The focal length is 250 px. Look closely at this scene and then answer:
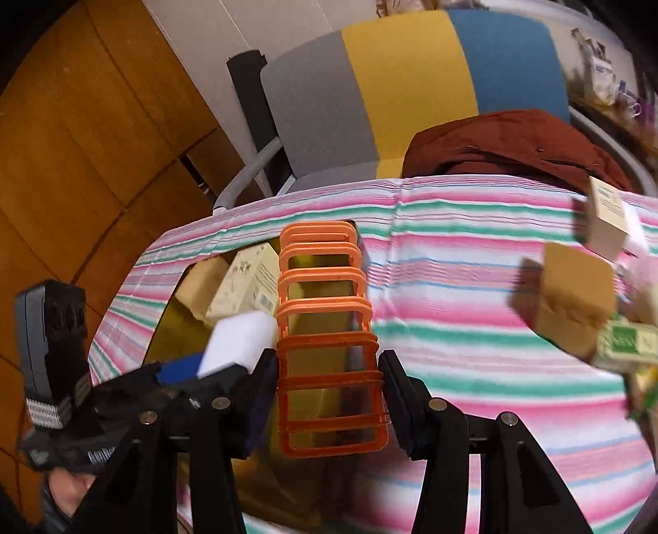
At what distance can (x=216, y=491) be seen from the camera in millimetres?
41

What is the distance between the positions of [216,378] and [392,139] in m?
0.864

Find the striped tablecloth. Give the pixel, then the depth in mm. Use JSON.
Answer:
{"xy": [452, 312], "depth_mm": 203}

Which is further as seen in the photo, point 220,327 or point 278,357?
point 220,327

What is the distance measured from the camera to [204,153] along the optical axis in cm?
106.3

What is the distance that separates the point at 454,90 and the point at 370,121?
12.22 inches

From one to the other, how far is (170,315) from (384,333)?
287 mm

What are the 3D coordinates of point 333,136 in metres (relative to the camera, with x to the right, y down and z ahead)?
(0.022, -0.549, 0.795)

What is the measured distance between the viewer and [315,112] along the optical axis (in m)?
0.753

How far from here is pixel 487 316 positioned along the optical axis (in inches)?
7.41

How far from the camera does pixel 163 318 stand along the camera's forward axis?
29.5 centimetres

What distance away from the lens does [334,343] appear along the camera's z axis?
0.115 metres

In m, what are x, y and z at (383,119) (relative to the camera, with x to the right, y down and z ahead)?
(0.185, -0.559, 0.686)

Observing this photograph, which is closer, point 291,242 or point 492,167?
point 291,242

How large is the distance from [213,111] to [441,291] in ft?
4.927

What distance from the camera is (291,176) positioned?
104.1 centimetres

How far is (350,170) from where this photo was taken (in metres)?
0.834

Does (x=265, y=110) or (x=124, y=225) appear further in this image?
(x=265, y=110)
